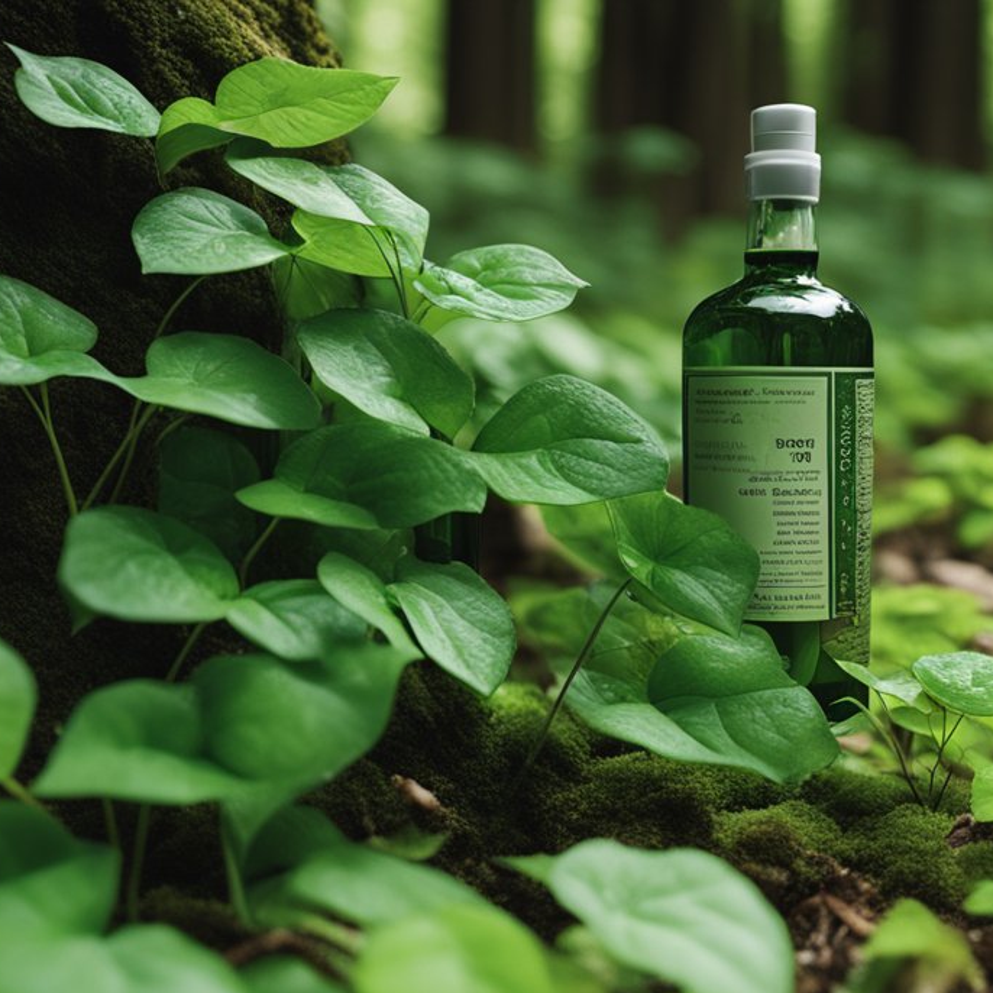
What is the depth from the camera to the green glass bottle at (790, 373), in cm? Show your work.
Edge pixels: (798, 103), (798, 678)
Real span across the line of sight ≈ 19.1 cm
Span in the image = 678 - 103 = 575 px
Focal length ≈ 2080 px
Depth = focal length · real span / span in the image = 2080 · 19.1 / 575 = 69.1 cm
